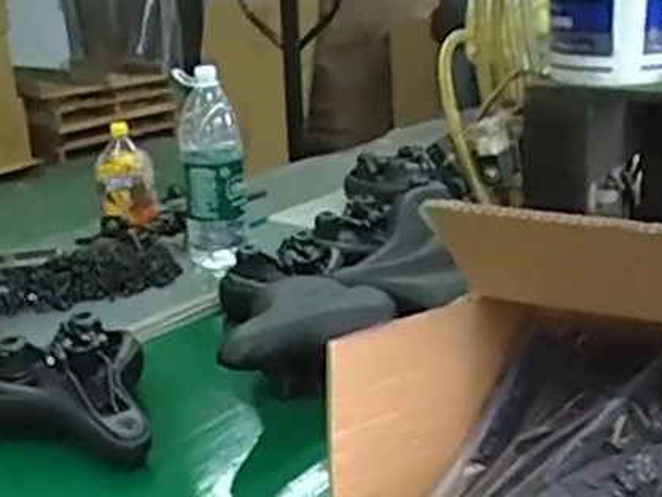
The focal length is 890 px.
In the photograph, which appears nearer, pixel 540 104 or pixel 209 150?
pixel 540 104

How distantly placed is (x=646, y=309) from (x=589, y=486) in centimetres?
13.9

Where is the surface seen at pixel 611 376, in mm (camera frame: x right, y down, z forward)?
(233, 106, 734)

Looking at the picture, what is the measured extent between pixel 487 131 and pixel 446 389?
0.24 m

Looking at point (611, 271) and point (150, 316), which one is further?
point (150, 316)

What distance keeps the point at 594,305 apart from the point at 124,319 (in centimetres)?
86.4

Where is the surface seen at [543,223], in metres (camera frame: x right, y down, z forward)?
(0.125, -0.014, 0.519)

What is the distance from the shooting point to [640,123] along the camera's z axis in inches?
38.13

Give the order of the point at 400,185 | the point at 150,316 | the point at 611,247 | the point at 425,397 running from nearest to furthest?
the point at 611,247
the point at 425,397
the point at 150,316
the point at 400,185

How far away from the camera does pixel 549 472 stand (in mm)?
655

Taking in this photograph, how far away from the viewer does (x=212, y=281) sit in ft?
4.77

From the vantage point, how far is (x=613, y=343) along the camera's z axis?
0.73m

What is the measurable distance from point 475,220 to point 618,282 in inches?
4.01

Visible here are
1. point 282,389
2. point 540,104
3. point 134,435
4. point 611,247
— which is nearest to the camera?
point 611,247

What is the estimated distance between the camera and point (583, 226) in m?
0.51

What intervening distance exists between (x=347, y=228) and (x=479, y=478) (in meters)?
0.78

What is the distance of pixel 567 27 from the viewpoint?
2.403 ft

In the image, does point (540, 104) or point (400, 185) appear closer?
point (540, 104)

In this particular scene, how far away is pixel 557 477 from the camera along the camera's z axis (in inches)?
25.61

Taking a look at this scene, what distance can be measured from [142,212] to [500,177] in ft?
3.27

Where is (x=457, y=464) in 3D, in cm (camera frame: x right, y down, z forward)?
(10.0, 17.0, 69.9)

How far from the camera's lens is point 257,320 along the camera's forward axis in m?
1.01

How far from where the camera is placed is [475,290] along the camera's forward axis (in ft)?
2.07
